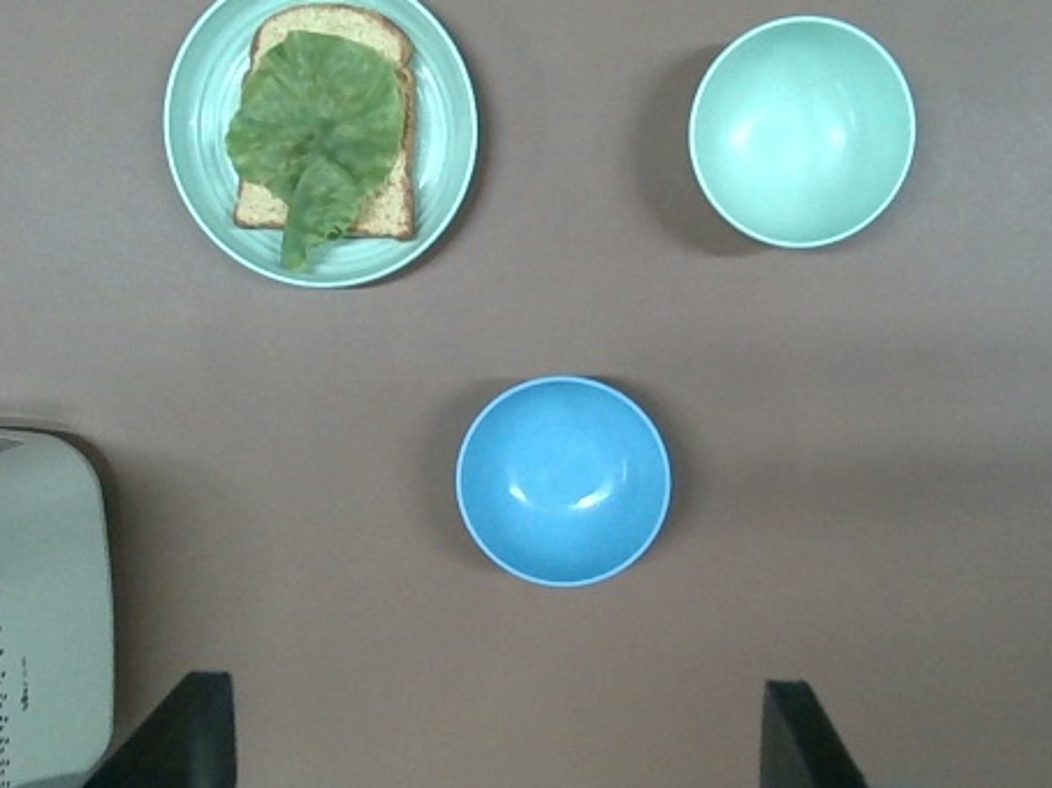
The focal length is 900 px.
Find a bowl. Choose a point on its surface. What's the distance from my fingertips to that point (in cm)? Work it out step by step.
Where the fingertips would meet: pixel (500, 729), depth ≈ 16.4 cm
Bowl: pixel (805, 107), depth ≈ 57.4 cm
Forward = object depth - fingertip depth = 57.4 - 16.4 = 41.0 cm
Right of the fingertips ≈ 17.0 cm
Down from the fingertips ≈ -24.3 cm
Distance = √(forward² + right² + down²) = √(41.0² + 17.0² + (-24.3)²) = 50.6 cm
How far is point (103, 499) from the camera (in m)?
0.616
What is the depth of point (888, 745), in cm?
64.4
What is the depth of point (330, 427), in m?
0.620
